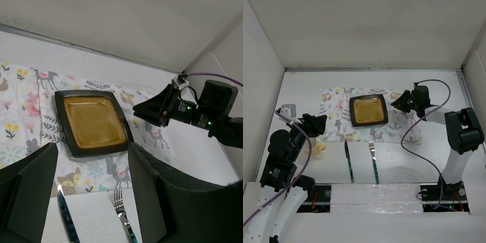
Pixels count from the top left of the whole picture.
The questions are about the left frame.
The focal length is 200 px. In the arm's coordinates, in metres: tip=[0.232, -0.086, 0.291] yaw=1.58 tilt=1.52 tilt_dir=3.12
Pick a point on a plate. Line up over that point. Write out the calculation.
Plate: pixel (93, 122)
Where the gripper would land: (28, 215)
Gap right in the picture: about 0.123 m
Gap up in the picture: about 0.245 m
Picture right, in the arm's axes = (cos(yaw), sin(yaw)) = (cos(1.58), sin(1.58)) = (-0.009, 1.000)
Picture up, in the arm's axes = (-sin(yaw), cos(yaw)) = (-1.000, -0.009)
Move = gap right * picture right + gap up * picture up = 0.123 * (-0.009, 1.000) + 0.245 * (-1.000, -0.009) = (-0.246, 0.121) m
Target = tip + move = (0.232, -0.086) + (-0.246, 0.121) = (-0.014, 0.035) m
Length of the move = sqrt((-0.246)^2 + 0.121^2) = 0.274 m
Lined up before moving (within 0.02 m)? 0.274 >= 0.02, so no
